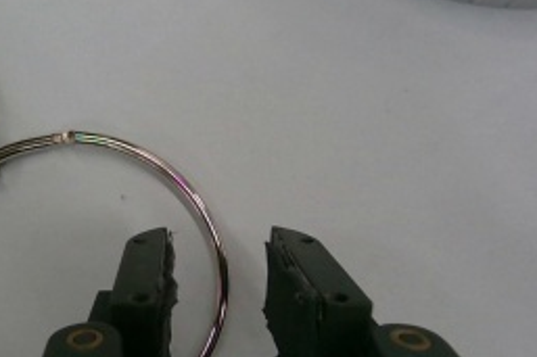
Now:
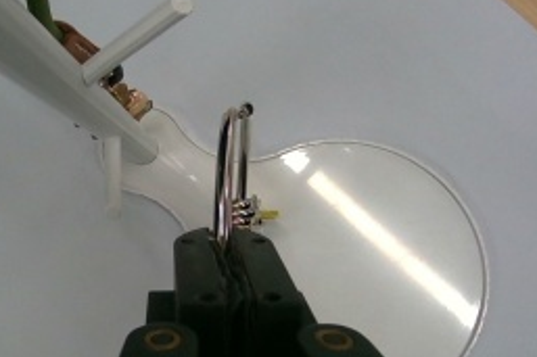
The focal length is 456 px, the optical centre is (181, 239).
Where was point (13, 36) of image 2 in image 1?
out of view
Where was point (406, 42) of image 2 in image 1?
out of view
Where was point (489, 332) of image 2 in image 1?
out of view
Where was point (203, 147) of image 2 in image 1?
out of view
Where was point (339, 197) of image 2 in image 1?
out of view
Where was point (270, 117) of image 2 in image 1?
out of view
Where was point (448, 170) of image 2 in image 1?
out of view
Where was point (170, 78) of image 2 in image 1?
out of view
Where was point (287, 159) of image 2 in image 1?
out of view
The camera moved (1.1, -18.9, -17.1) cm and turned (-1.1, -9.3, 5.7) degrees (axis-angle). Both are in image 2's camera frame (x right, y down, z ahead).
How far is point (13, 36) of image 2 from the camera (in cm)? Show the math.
Same point in image 1: out of view, so can't triangulate
Depth ≈ 12.4 cm
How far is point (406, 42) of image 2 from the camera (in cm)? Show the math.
Same point in image 1: out of view, so can't triangulate
Depth ≈ 27.5 cm
